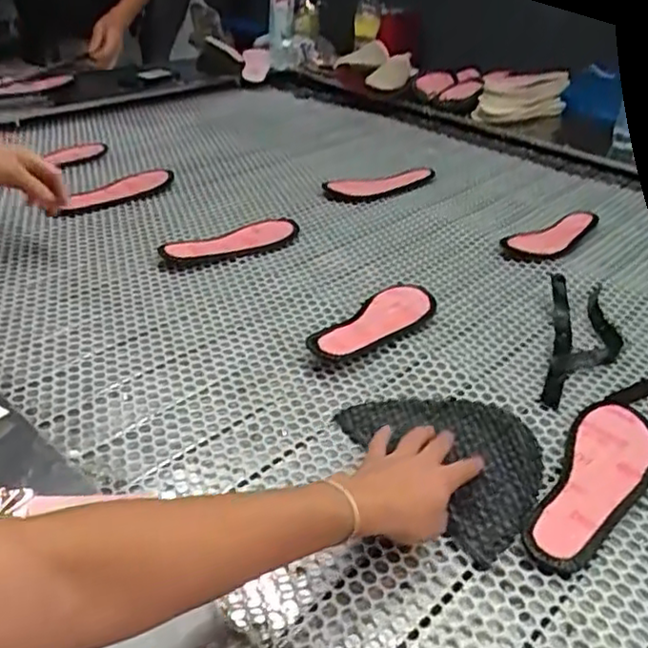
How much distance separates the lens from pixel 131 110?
1576 mm

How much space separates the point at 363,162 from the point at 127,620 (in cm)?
107.3

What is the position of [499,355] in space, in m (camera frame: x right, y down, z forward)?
(0.206, 0.037, 0.790)

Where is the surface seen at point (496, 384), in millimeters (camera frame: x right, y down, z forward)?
(190, 67, 745)

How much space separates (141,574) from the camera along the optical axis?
0.365 metres

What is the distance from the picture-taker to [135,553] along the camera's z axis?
0.365 meters

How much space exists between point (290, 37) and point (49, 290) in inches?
48.26

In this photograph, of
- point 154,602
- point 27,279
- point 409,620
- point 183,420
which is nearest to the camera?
point 154,602

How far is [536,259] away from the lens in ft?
3.228

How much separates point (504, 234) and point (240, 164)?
0.525m

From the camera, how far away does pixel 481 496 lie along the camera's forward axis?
604 mm

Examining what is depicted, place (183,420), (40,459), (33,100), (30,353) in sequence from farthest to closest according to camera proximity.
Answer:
(33,100) > (30,353) > (183,420) > (40,459)

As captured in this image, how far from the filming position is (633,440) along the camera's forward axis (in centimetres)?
65.7

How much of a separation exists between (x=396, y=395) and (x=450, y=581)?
0.230 meters

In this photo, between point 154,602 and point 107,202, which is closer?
point 154,602

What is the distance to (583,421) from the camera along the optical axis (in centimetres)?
67.9

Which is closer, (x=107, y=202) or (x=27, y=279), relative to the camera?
(x=27, y=279)

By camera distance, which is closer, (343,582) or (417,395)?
(343,582)

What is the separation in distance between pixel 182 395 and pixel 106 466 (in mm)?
118

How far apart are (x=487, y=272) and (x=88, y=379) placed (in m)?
0.556

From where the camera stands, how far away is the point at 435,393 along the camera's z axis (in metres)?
0.730

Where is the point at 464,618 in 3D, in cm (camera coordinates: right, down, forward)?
(10.6, 22.2, 50.7)

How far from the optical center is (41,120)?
143.4cm
